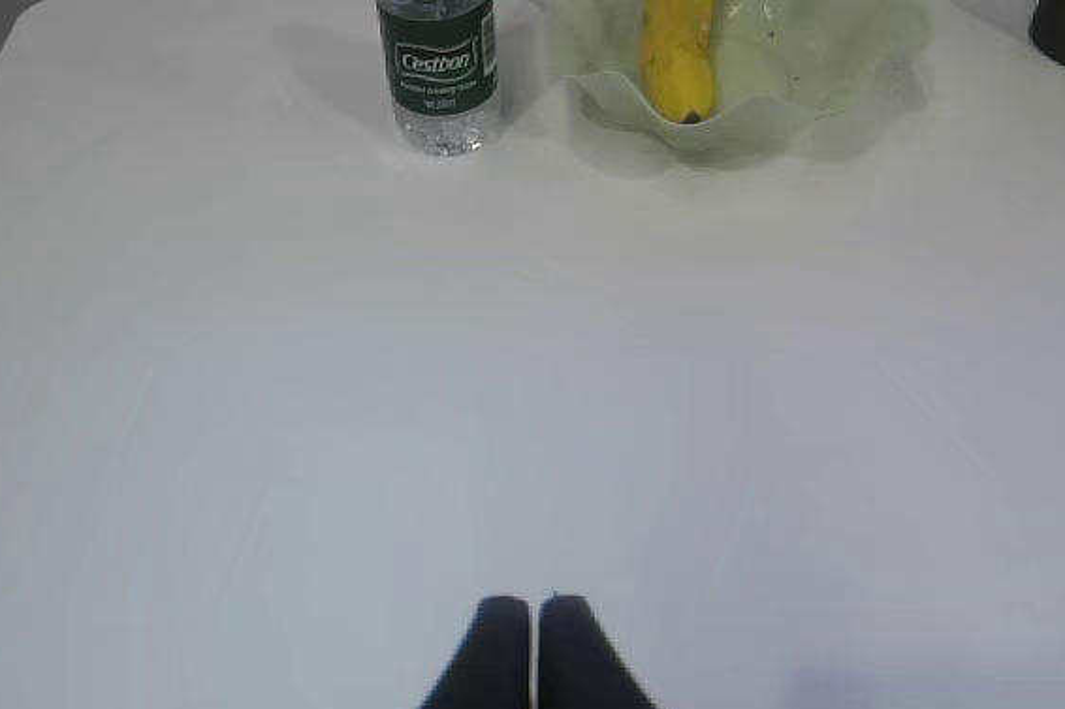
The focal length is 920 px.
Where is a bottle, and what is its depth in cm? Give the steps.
Pixel: (439, 66)
Opposite edges: (388, 79), (497, 73)
Size in the image = sqrt((497 - 388)^2 + (79 - 73)^2) = 109 px
Real size: about 5.8 cm
Depth = focal length * real size / size in the image = 920 * 5.8 / 109 = 49.0 cm
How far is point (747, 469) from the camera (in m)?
0.386
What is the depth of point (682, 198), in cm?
48.8
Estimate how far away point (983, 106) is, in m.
0.523
